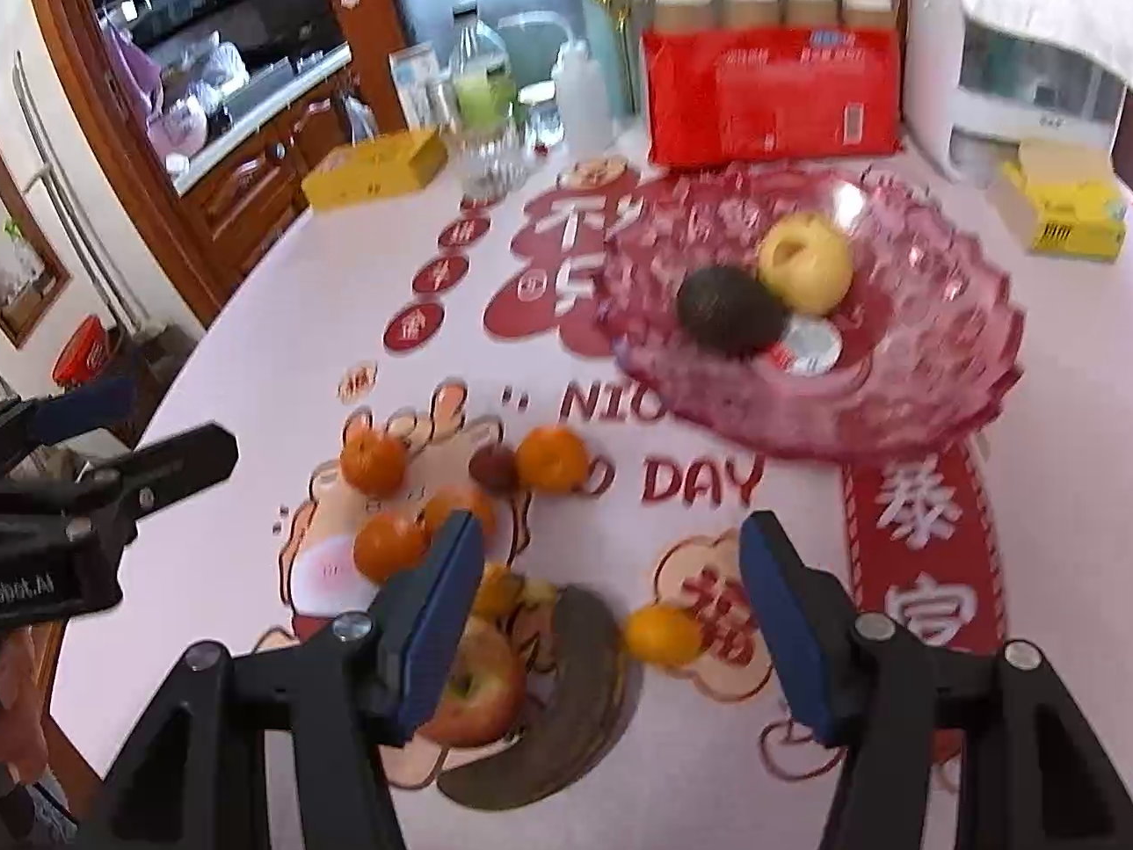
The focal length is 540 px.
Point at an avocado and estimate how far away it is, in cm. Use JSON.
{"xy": [729, 312], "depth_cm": 31.7}
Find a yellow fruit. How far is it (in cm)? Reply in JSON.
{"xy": [660, 634], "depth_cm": 22.9}
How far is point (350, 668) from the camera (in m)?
0.07
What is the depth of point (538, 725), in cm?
20.5
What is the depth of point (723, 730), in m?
0.21
